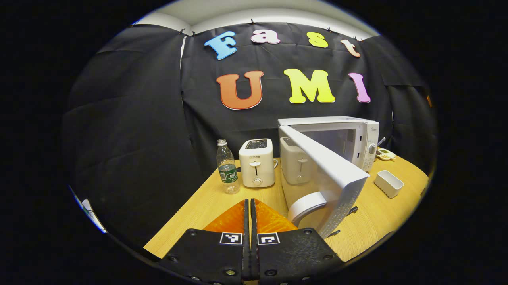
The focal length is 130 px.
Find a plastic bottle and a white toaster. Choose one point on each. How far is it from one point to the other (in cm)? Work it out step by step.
Plastic bottle: pixel (226, 165), depth ~ 38.5 cm
White toaster: pixel (256, 151), depth ~ 41.4 cm
Offset across the image ~ 10.6 cm
Depth offset = 41.4 - 38.5 = 2.9 cm
Total distance = sqrt(offset across the image**2 + depth offset**2) = sqrt(10.6**2 + 2.9**2) = 11.0 cm
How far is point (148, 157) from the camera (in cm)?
50.3
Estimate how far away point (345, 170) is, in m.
0.085
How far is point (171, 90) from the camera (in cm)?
59.9
